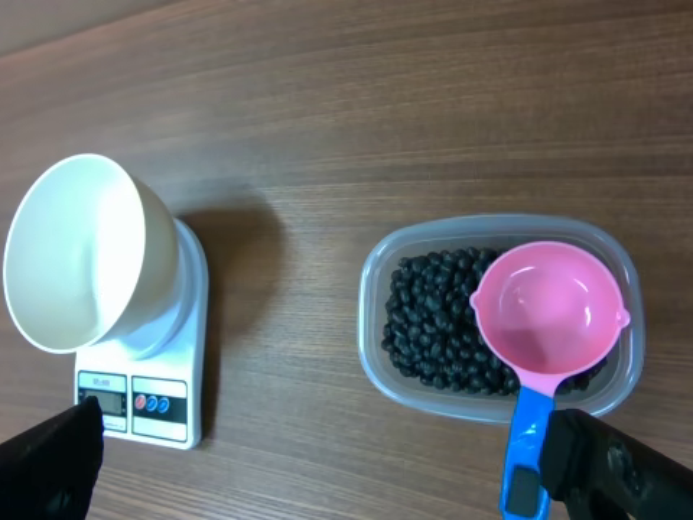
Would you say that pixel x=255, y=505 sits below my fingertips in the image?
yes

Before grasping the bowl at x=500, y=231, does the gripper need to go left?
no

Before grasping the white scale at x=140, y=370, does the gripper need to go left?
yes

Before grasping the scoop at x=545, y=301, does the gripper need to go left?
no

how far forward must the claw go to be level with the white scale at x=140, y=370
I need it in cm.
28.2

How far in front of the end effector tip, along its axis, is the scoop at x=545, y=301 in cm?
17.2

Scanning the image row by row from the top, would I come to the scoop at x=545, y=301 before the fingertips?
yes

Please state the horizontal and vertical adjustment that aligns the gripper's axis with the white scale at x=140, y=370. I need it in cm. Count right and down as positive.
[-18.0, 20.6]

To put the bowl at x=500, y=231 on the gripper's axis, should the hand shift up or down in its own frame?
down

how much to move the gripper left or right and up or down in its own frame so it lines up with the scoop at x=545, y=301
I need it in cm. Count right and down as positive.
[12.7, 6.7]

